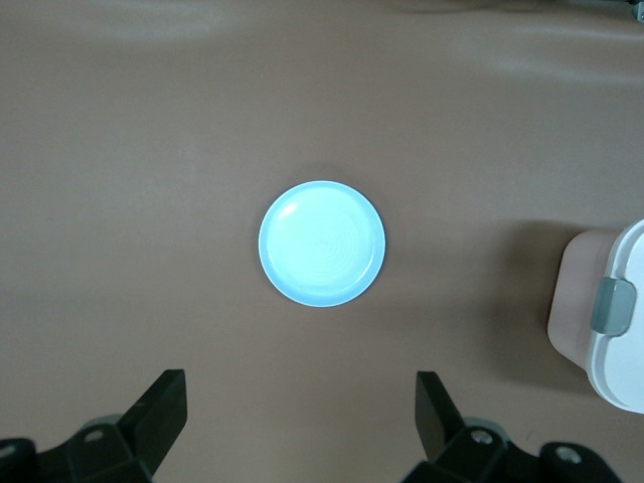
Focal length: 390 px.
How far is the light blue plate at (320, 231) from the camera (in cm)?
57.7
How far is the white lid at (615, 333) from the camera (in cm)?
46.0
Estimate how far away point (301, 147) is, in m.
0.582
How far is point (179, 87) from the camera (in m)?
0.574
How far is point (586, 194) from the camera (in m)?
0.589
